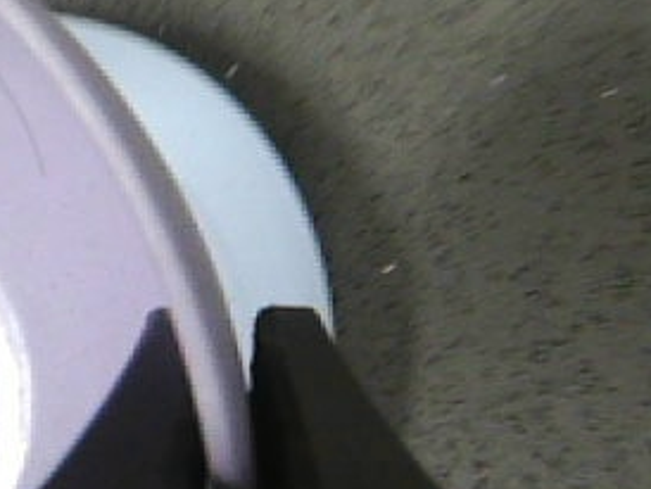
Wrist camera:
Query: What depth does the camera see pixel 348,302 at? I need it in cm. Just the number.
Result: 34.7
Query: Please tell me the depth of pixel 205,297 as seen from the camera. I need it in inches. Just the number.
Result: 4.4
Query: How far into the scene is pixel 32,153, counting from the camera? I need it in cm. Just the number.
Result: 13.8
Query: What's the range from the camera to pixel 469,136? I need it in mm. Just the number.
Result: 354
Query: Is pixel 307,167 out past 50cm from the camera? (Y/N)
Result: N
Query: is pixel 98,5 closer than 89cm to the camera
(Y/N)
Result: Y
